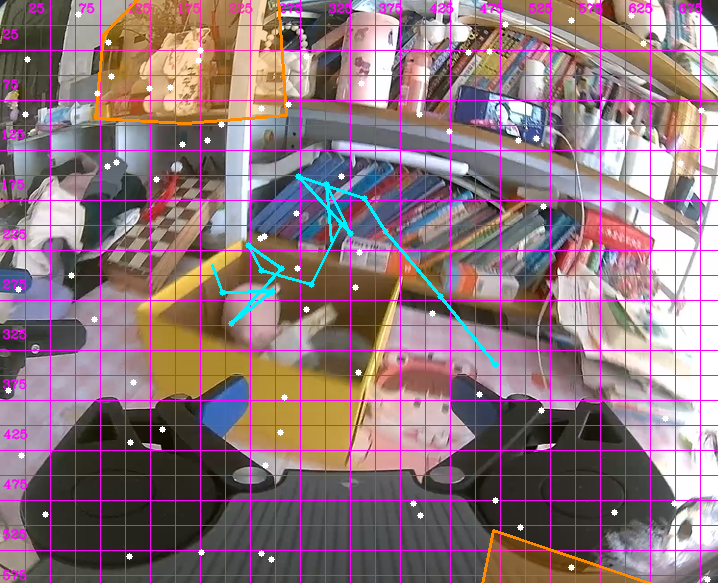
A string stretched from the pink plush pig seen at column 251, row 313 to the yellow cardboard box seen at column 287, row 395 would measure 0.164 m.
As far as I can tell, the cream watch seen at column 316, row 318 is 0.414 m from the camera.
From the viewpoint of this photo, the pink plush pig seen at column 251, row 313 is 0.409 m away.
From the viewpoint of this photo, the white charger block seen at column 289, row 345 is 0.368 m away.
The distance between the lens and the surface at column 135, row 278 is 0.483 m.
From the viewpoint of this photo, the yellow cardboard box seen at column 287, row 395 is 0.276 m away.
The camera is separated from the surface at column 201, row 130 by 0.805 m.
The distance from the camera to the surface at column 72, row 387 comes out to 0.306 m.
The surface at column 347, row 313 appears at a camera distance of 0.476 m.
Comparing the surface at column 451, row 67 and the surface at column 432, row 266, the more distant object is the surface at column 432, row 266.
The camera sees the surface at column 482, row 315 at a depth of 0.612 m.
